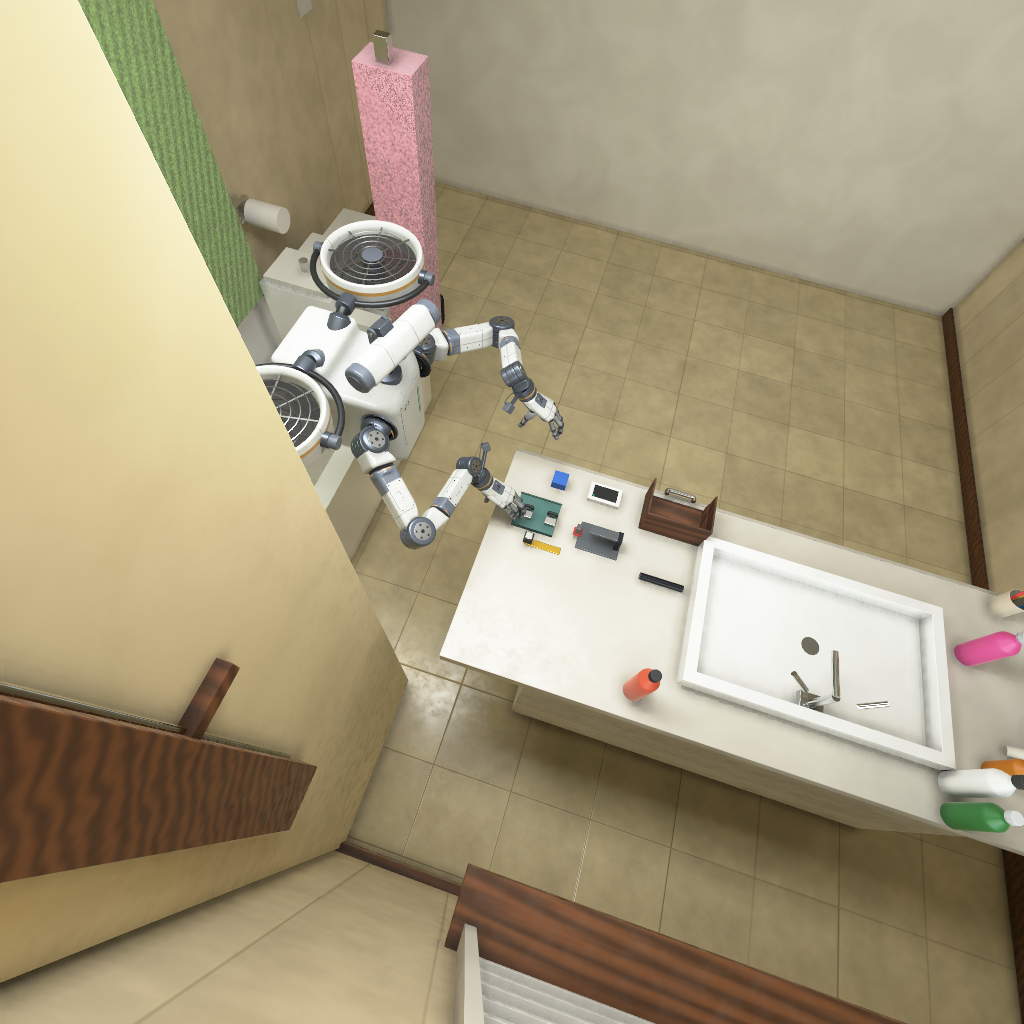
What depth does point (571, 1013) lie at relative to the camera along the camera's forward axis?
1096 millimetres

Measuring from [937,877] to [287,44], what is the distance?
14.956ft

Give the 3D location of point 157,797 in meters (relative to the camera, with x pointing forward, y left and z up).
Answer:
(0.624, 0.410, -0.330)

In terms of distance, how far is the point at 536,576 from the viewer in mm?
1692

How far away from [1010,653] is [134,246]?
212.1cm

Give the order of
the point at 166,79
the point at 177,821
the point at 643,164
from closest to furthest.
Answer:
the point at 177,821 < the point at 166,79 < the point at 643,164

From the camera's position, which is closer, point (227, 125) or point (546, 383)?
point (227, 125)

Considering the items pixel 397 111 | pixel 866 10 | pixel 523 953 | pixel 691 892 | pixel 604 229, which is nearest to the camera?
pixel 523 953

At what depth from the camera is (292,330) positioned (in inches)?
56.43

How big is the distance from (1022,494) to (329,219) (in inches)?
159.44

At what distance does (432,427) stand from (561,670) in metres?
1.778

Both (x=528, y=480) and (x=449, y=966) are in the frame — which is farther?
(x=528, y=480)

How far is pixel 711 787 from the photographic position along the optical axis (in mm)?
2226

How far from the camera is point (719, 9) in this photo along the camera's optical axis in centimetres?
276.2

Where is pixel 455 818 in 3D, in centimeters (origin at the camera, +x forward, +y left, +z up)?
(210.4, 22.0, -119.6)

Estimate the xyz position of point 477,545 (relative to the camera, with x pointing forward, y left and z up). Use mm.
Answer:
(2655, 170, -165)

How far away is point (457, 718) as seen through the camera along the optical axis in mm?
2275

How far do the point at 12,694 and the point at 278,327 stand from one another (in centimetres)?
268.9

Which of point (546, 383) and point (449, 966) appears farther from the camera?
point (546, 383)

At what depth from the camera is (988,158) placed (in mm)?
2940

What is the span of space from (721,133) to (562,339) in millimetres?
1514

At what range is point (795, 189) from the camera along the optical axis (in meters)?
3.344

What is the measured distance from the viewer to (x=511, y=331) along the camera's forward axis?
1663 mm
